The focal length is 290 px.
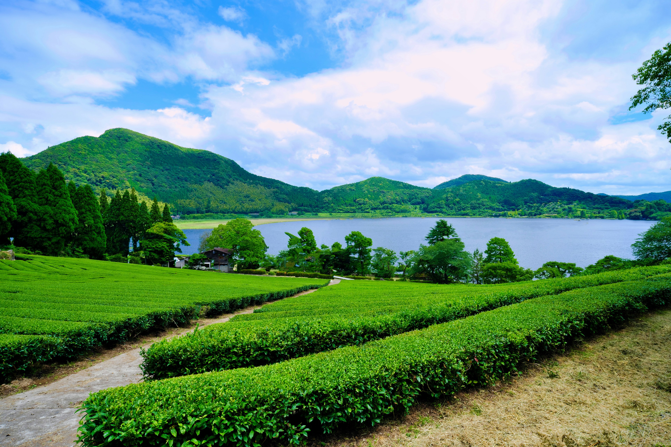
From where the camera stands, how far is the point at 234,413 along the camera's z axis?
3.31m

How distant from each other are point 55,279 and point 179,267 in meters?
43.9

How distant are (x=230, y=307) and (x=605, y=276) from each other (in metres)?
17.4

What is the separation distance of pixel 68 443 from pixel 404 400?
4.61 meters

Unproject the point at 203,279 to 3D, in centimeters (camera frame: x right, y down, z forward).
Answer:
(-1033, 438, 2267)

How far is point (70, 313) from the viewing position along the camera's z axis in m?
8.37

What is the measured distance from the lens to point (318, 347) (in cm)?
611

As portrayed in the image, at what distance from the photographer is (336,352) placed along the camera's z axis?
16.5ft

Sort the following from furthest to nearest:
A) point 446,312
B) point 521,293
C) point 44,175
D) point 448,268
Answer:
point 448,268
point 44,175
point 521,293
point 446,312

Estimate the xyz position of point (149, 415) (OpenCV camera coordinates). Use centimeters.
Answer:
(-200, 207, 312)

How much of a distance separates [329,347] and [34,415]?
16.2 feet

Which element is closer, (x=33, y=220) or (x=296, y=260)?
(x=33, y=220)

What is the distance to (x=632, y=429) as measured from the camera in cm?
383

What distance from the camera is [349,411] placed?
373cm

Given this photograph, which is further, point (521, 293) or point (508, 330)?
point (521, 293)

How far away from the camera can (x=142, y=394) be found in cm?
355

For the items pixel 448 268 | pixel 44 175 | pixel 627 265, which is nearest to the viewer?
pixel 627 265

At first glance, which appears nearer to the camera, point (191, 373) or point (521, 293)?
point (191, 373)

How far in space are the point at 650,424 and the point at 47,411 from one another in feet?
29.6

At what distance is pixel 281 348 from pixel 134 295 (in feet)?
33.6

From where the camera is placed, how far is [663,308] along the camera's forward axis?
863cm

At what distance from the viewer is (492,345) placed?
518 cm

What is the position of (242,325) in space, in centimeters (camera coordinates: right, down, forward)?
(-214, 233, 663)
